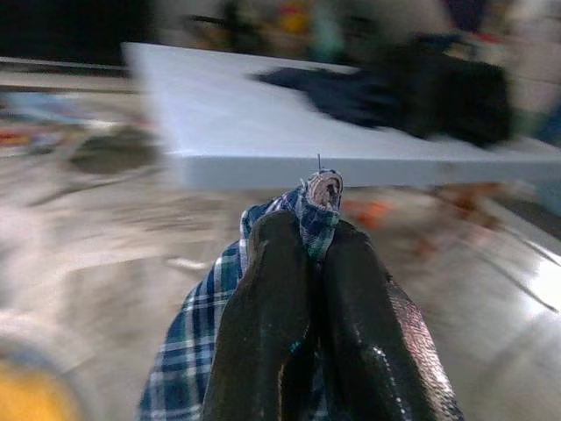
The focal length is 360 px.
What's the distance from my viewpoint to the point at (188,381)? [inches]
4.5 inches
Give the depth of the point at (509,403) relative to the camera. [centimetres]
96.4 centimetres
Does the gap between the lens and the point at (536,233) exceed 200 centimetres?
no
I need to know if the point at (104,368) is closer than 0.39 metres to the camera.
no
